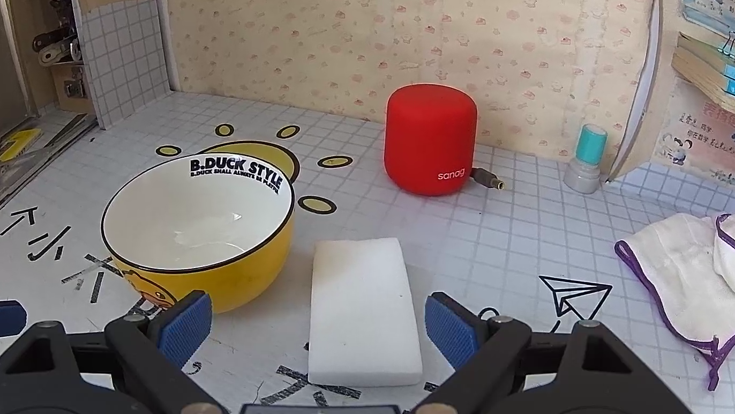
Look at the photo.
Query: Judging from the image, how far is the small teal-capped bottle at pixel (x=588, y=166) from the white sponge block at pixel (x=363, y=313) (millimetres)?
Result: 275 millimetres
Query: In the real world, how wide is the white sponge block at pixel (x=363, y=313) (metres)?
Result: 0.058 metres
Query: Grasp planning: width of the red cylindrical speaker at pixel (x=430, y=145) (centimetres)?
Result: 7.6 centimetres
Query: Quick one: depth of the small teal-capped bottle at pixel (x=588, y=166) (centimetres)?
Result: 32.4 centimetres
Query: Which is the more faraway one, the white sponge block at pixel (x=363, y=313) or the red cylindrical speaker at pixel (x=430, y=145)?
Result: the red cylindrical speaker
